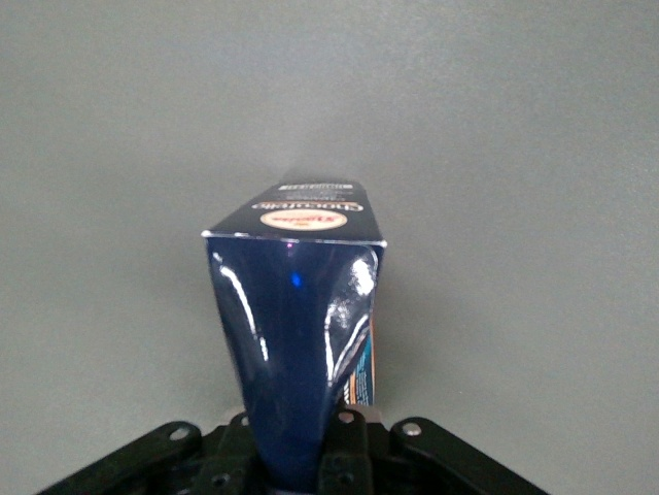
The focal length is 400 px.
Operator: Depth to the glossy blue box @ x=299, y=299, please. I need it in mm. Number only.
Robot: 87
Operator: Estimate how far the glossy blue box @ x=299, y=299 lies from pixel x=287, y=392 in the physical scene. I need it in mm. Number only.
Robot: 22
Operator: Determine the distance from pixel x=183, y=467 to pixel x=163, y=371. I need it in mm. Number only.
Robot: 215
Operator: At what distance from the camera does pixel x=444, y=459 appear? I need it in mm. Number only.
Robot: 95
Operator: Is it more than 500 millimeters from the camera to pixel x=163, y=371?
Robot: Nope.
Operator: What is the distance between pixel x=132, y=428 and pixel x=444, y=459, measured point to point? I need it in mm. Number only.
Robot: 299
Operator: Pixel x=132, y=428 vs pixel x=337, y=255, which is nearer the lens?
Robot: pixel x=337, y=255
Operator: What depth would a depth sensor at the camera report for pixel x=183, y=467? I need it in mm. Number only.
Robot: 105
